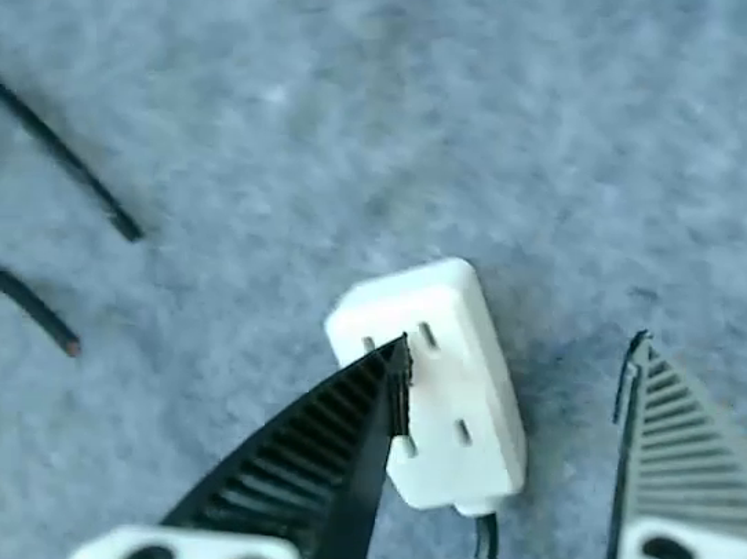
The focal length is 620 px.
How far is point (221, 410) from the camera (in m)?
0.157
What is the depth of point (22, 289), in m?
0.154
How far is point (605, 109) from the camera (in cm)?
11.9
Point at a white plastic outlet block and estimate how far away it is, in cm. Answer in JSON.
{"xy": [448, 369], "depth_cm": 12.6}
